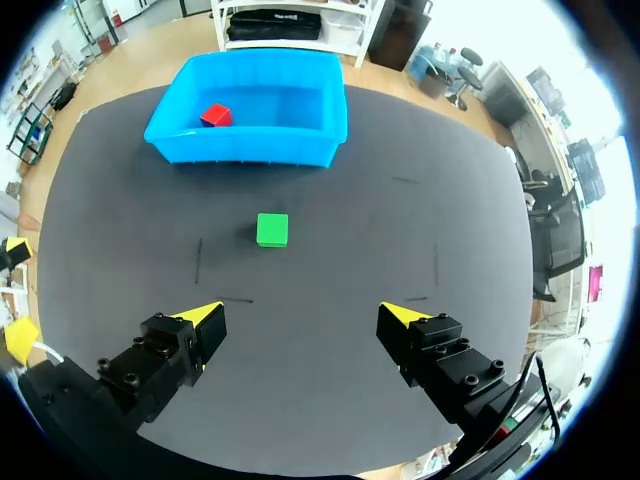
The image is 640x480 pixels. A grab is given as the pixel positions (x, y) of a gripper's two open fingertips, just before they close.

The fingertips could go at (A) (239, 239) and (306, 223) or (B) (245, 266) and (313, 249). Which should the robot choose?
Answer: A

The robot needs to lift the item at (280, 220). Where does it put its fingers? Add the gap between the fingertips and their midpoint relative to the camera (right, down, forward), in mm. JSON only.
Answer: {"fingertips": [[250, 232], [296, 233]], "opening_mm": 50, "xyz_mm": [-38, -1, 225]}

